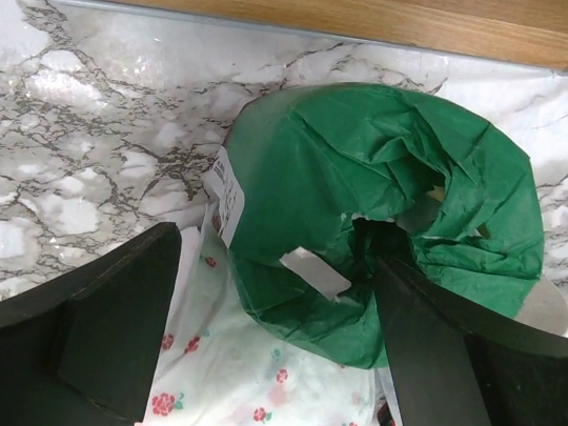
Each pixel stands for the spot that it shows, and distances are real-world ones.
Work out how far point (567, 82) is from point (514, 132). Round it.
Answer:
2 inches
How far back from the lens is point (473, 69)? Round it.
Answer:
10 inches
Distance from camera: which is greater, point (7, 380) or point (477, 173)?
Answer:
point (477, 173)
